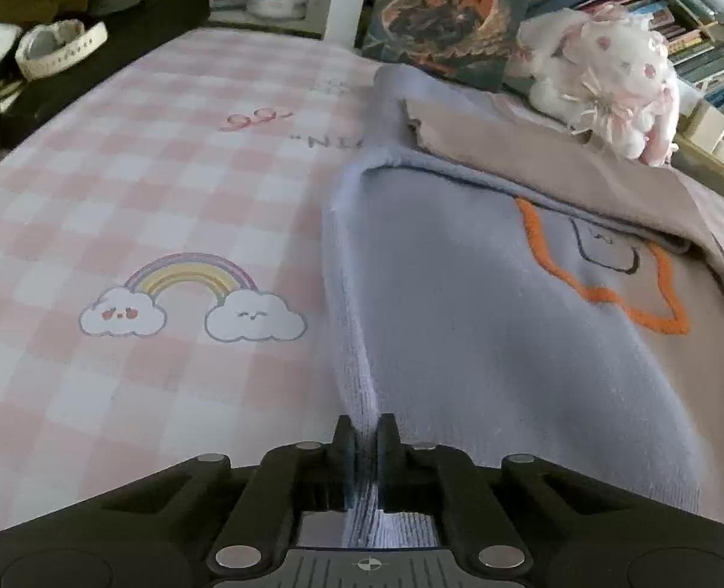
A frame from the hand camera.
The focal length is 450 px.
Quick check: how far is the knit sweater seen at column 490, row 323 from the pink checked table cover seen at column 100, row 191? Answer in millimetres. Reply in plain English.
About 235 mm apart.
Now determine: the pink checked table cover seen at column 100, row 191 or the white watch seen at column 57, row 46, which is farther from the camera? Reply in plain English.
The white watch is further.
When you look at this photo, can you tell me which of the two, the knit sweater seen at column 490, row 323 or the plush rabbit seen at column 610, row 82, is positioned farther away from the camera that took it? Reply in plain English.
The plush rabbit, I'd say.
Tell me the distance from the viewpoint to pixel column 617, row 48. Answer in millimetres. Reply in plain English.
The depth is 387 mm.
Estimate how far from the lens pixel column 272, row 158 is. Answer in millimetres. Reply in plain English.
I'd estimate 289 mm.
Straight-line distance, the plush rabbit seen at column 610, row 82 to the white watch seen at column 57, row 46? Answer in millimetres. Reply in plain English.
About 583 mm.
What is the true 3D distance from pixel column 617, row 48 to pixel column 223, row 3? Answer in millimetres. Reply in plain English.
Roughly 519 mm in a straight line.
